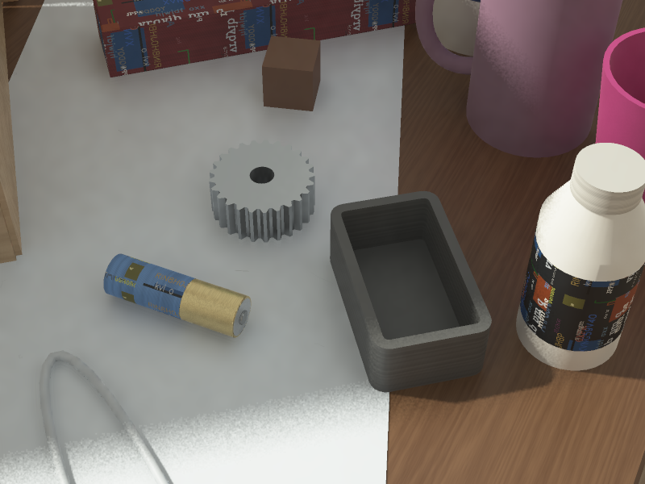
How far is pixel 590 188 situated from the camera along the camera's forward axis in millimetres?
436

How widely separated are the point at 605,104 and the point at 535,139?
77mm

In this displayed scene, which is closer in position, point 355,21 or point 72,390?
point 72,390

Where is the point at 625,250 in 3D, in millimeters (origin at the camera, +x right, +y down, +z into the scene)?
(127, 4, 449)

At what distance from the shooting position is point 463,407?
49.0 centimetres

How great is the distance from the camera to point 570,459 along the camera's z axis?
1.547 feet

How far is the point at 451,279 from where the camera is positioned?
1.701ft

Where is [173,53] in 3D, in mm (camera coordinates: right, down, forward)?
(-90, -114, 650)

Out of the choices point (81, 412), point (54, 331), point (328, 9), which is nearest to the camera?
point (81, 412)

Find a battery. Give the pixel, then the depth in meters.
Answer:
[177, 294], 0.509 meters

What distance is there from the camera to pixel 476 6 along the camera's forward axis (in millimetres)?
641

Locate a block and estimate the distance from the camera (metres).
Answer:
[291, 73], 0.612 metres

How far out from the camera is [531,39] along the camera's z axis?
0.549 m

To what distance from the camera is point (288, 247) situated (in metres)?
0.556

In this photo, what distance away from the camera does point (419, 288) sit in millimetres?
533

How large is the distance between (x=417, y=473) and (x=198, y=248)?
6.63 inches

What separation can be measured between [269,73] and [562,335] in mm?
234

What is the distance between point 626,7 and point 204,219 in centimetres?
32.7

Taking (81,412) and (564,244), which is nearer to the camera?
(564,244)
